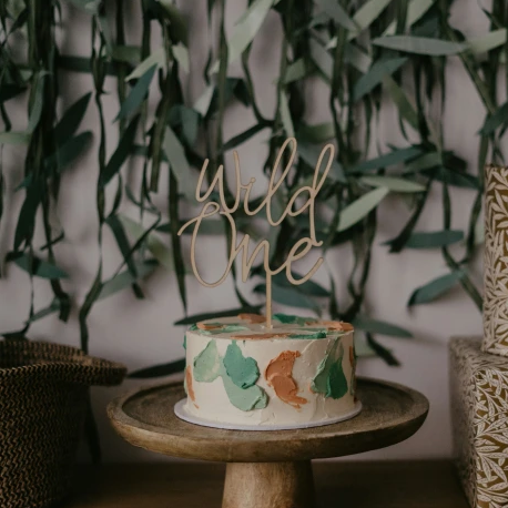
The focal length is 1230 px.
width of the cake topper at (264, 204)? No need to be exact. 15 cm.
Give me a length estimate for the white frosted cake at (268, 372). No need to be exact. 15 cm.
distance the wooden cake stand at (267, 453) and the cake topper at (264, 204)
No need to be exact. 29 cm.
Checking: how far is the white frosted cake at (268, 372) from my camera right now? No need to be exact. 108 cm.
